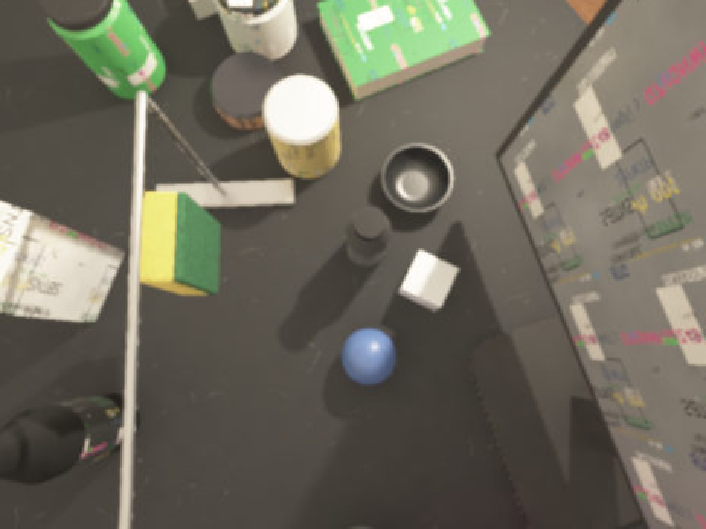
Operator: I need the actual distance from the sponge located at <179, 244> to the bowl located at <417, 177>, not the on-screen one. (in centimeters) Roughly is fine. Don't use digits.
Robot: Thirty-three centimetres
Operator: Taking 100 centimetres as the threshold, is the bowl located at <417, 177> beyond it from the camera? Answer yes or no.
Robot: No
Operator: How much distance lies between the monitor located at <691, 261> and the surface at <211, 421>, point to point? (in centimeters) Roughly is fine. Don't use digits.
Robot: Forty-seven centimetres
Operator: Figure out whether the sponge located at <179, 244> or the monitor located at <691, 261> is nearer the camera.
Robot: The monitor
Operator: Please give distance of the surface at <581, 415> from the surface at <105, 264>. (in centimeters) Roughly is fine. Don't use digits.
Robot: Fifty-three centimetres
Operator: How much more depth does the surface at <273, 436> have than the surface at <557, 291>? (in centimeters) Roughly is fine. Don't use digits.
Robot: Eight centimetres
Operator: Find the depth of the surface at <105, 264>. (in centimeters) Roughly is fine. Don't use digits.
Robot: Fifty-six centimetres
Operator: Which is nearer to the camera, would you say: the surface at <636, 218> or the surface at <211, 421>?
Robot: The surface at <636, 218>
